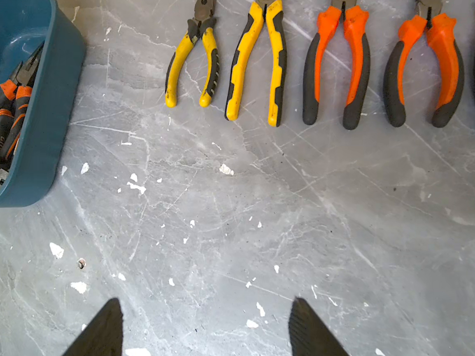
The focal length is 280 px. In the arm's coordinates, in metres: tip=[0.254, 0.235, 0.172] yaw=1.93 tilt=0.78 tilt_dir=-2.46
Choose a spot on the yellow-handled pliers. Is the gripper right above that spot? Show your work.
Yellow-handled pliers: pixel (267, 7)
Spot straight below the gripper: (256, 269)
Gap right in the picture ≈ 0.024 m
Gap up in the picture ≈ 0.239 m
Picture right, in the arm's axes = (cos(yaw), sin(yaw)) = (cos(1.93), sin(1.93)) = (-0.352, 0.936)
Picture up, in the arm's axes = (-sin(yaw), cos(yaw)) = (-0.936, -0.352)
Move = gap right * picture right + gap up * picture up = 0.024 * (-0.352, 0.936) + 0.239 * (-0.936, -0.352) = (-0.232, -0.062) m
Goal = tip + move = (0.254, 0.235) + (-0.232, -0.062) = (0.022, 0.173) m
Length of the move = sqrt((-0.232)^2 + (-0.062)^2) = 0.240 m
Lined up (within 0.02 m)? 0.240 >= 0.02, so no
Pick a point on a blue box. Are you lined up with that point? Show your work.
Blue box: pixel (15, 17)
Spot straight below the gripper: (256, 269)
Gap right in the picture ≈ -0.306 m
Gap up in the picture ≈ 0.289 m
Picture right, in the arm's axes = (cos(yaw), sin(yaw)) = (cos(1.93), sin(1.93)) = (-0.352, 0.936)
Picture up, in the arm's axes = (-sin(yaw), cos(yaw)) = (-0.936, -0.352)
Move = gap right * picture right + gap up * picture up = -0.306 * (-0.352, 0.936) + 0.289 * (-0.936, -0.352) = (-0.163, -0.388) m
Goal = tip + move = (0.254, 0.235) + (-0.163, -0.388) = (0.091, -0.153) m
Length of the move = sqrt((-0.163)^2 + (-0.388)^2) = 0.421 m
Lined up (within 0.02 m)? 0.421 >= 0.02, so no
